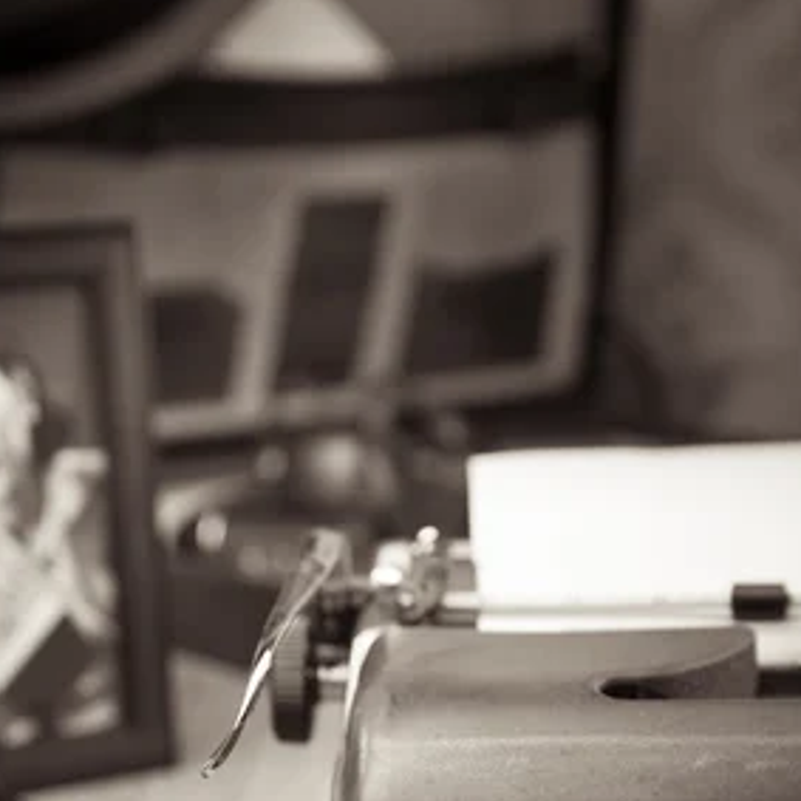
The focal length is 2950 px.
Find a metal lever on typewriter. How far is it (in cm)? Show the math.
Position in the image: (332, 626)
Endpoints: (202, 771), (434, 530)
Apparent span = sqrt((434 - 202)^2 + (771 - 530)^2) = 335 px
Real span: about 8.5 cm
Distance = focal length * real span / apparent span = 2950 * 8.5 / 335 = 74.9 cm
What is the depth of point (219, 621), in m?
1.056
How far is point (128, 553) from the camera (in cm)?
92.1
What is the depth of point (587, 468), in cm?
81.0
